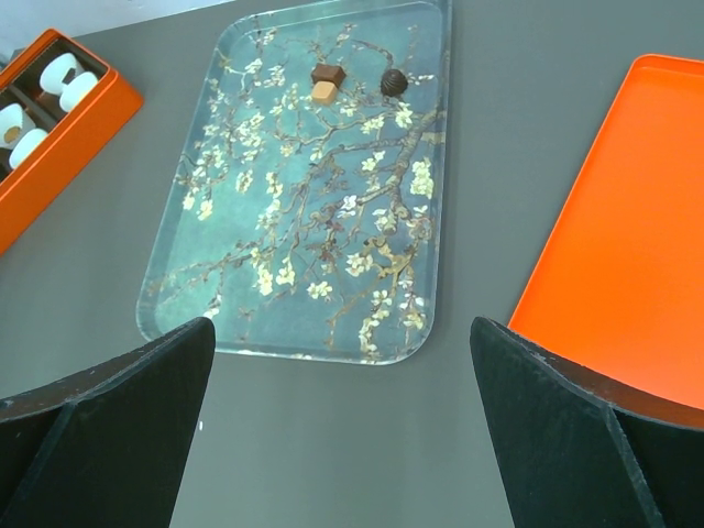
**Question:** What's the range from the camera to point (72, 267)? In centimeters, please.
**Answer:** Roughly 52.2 centimeters.

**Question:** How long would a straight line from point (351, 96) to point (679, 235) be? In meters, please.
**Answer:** approx 0.345 meters

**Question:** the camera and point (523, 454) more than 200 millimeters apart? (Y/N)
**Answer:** N

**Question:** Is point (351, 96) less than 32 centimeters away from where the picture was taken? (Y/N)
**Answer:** N

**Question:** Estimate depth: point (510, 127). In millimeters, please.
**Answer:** 419 millimeters, roughly.

